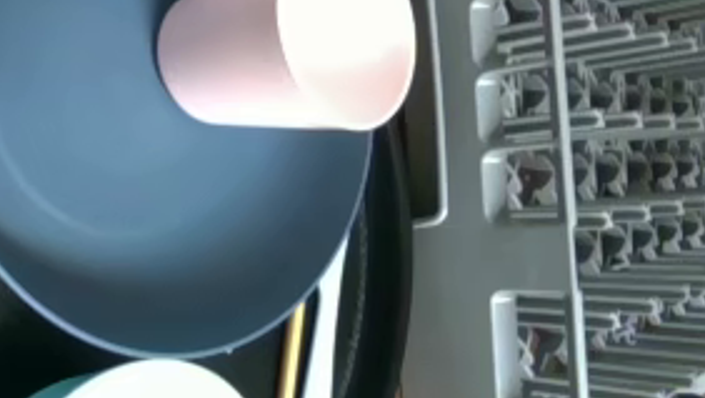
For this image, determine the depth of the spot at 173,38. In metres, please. 0.317
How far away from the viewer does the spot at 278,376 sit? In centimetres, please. 37.8
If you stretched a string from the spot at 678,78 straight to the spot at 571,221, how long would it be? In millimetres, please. 405
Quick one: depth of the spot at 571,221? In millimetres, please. 397
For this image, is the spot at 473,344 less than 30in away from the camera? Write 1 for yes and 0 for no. 1
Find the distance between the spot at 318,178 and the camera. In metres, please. 0.358
